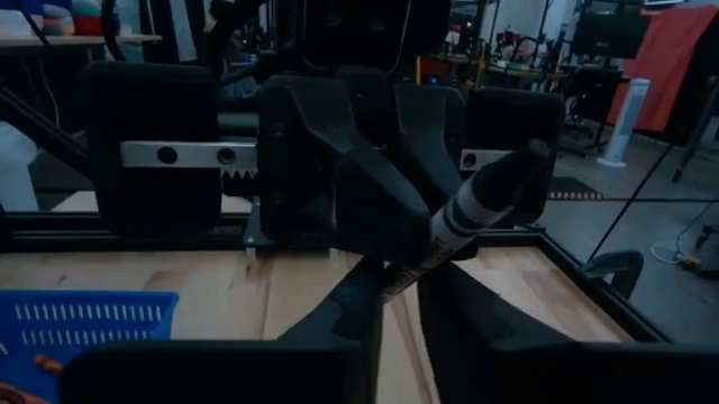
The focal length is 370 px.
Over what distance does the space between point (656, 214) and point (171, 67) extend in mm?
3494

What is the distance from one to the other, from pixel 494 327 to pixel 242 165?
0.113 meters

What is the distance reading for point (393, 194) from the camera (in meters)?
0.089

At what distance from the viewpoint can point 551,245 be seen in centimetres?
52.1

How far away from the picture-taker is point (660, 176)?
138.47 inches

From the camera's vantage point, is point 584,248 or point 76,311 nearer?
point 76,311

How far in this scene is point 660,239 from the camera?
2.375m

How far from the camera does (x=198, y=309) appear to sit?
377 mm

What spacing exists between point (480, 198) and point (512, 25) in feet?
17.899

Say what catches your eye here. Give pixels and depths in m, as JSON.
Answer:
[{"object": "grey-white crayon", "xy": [478, 208], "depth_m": 0.067}]

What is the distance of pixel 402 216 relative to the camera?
3.38 inches

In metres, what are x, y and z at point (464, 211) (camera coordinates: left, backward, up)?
(-0.020, -0.071, -0.002)

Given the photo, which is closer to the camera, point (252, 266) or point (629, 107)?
point (252, 266)

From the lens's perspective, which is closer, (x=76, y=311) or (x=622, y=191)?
(x=76, y=311)

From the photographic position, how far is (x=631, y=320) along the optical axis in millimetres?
394

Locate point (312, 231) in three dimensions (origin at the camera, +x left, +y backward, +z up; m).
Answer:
(0.018, -0.134, -0.010)

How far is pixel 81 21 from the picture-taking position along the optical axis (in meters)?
2.208

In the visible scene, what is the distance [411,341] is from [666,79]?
186.89 inches
